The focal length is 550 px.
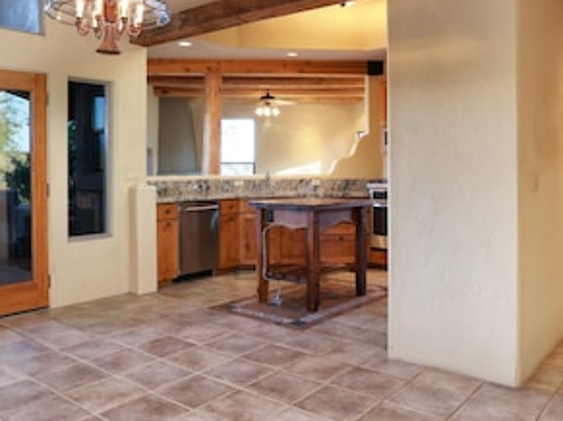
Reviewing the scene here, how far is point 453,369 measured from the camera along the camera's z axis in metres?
3.44

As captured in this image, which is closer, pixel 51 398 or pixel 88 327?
pixel 51 398

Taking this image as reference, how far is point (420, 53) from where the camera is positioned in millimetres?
3406

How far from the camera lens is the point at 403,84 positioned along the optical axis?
11.5 feet

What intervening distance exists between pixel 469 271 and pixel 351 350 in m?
1.01

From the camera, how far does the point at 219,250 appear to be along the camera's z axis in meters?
6.40

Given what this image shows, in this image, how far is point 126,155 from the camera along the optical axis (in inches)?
214

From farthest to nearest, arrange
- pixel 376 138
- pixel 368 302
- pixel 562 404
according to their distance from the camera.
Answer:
pixel 376 138 → pixel 368 302 → pixel 562 404

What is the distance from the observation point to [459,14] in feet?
10.6

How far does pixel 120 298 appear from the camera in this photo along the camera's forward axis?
532 cm

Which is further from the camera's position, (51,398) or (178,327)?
(178,327)

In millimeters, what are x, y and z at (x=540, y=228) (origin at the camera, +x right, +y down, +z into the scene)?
(1636, 104, 3548)

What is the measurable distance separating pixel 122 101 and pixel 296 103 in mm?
8099

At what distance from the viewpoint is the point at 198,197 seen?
6.15 m

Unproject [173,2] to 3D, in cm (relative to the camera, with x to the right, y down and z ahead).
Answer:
(-94, -182, 464)

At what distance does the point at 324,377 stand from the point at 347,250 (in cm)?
328

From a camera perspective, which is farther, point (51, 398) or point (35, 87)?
point (35, 87)

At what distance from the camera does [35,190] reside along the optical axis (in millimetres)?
4752

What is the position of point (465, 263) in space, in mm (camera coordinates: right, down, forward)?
(1093, 305, 3351)

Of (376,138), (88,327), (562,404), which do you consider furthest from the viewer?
(376,138)

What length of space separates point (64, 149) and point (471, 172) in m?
3.52

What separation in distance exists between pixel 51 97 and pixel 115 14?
7.35 feet

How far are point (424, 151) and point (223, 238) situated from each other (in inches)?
135
